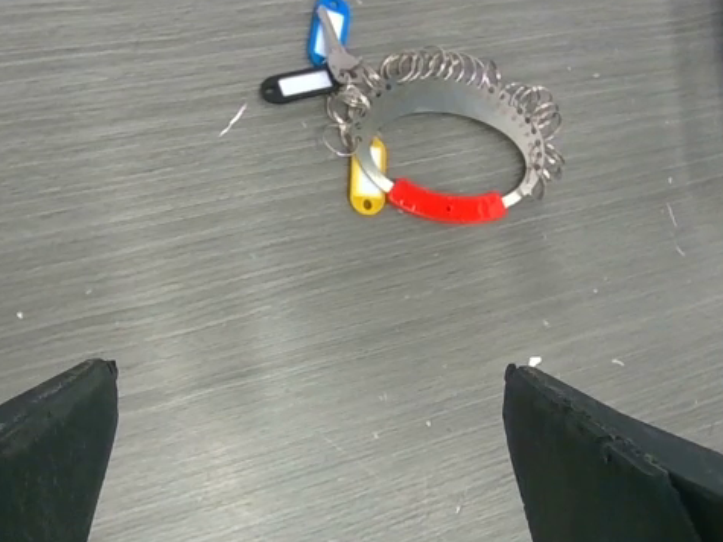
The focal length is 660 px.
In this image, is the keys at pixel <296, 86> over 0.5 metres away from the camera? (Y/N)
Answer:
N
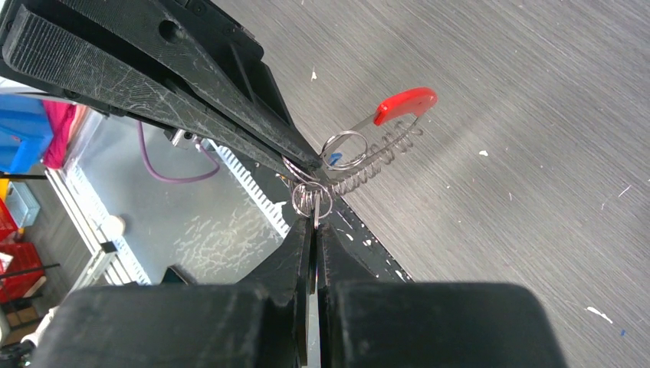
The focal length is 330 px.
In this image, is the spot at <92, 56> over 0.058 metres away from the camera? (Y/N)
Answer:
Y
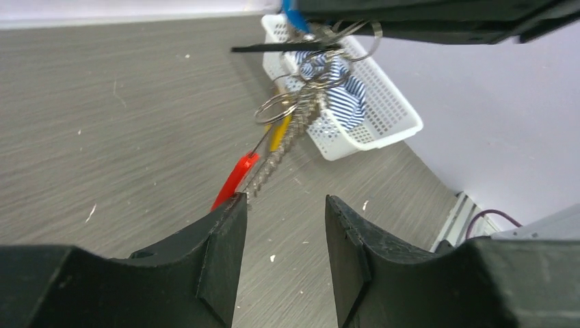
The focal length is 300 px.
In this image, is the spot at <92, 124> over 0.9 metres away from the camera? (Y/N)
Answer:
N
